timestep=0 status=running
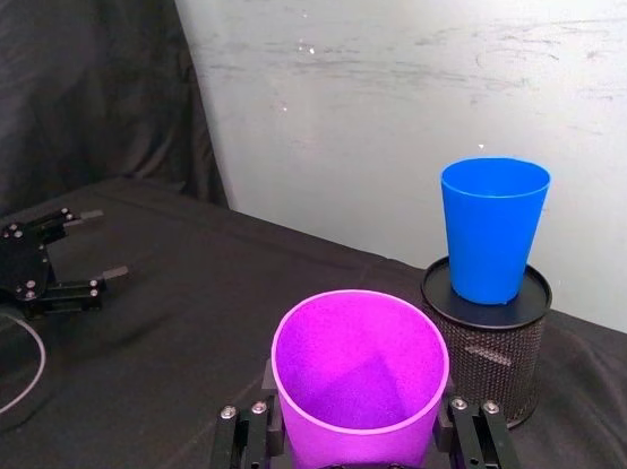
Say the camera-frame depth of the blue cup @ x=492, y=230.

0.255 m

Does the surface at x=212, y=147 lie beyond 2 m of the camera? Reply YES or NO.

NO

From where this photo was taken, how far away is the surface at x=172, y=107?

0.890 m

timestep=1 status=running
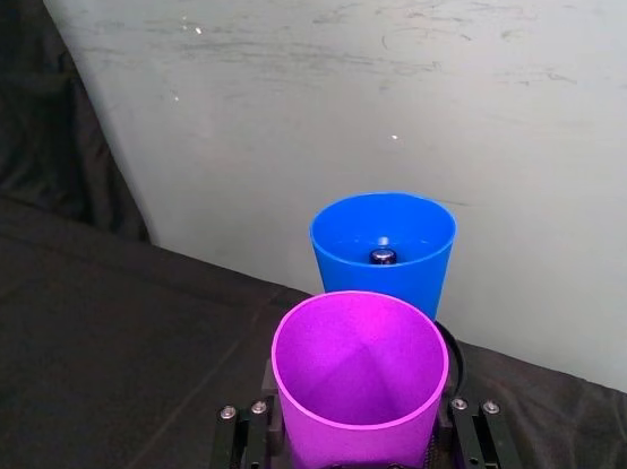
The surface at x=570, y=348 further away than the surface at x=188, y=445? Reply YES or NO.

YES

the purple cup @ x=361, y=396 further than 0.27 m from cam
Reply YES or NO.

NO

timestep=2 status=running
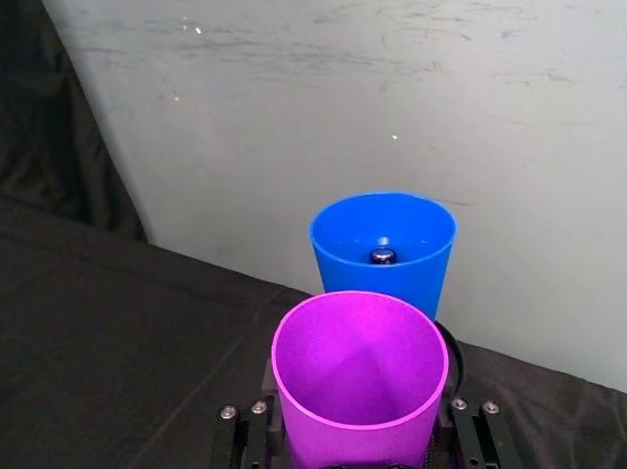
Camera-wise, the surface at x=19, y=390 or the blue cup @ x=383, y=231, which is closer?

the blue cup @ x=383, y=231

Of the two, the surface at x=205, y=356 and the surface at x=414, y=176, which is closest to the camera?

the surface at x=205, y=356

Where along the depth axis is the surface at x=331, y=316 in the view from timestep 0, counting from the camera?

0.157 m

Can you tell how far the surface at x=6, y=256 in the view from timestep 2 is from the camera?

0.535 m

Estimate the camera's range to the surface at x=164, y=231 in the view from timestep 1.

1.041 m

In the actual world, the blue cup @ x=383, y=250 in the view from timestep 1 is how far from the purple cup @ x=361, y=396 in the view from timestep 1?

0.080 m

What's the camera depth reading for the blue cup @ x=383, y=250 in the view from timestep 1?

0.221 m

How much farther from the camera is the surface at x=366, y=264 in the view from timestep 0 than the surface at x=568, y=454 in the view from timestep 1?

0.232 m

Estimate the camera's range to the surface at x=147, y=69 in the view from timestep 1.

0.785 m

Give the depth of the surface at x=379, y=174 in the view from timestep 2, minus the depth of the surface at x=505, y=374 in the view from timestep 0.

0.381 m

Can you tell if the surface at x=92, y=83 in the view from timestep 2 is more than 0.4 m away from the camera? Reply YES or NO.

YES

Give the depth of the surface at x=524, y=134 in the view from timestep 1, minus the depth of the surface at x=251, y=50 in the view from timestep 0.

-0.358 m

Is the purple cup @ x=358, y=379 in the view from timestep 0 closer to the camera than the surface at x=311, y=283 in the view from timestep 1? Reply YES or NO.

YES

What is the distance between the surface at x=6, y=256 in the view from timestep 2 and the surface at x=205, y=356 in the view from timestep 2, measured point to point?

0.327 m

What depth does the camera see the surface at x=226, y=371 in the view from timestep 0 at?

0.392 m

